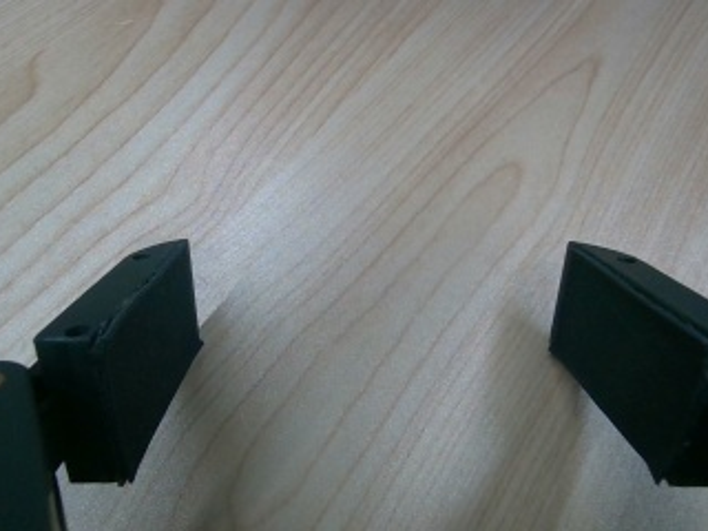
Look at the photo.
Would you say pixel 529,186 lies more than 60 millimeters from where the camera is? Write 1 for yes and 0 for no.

1

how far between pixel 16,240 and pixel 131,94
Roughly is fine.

51 millimeters.

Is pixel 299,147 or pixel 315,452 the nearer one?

Pixel 315,452.

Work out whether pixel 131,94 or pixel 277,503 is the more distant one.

Pixel 131,94.

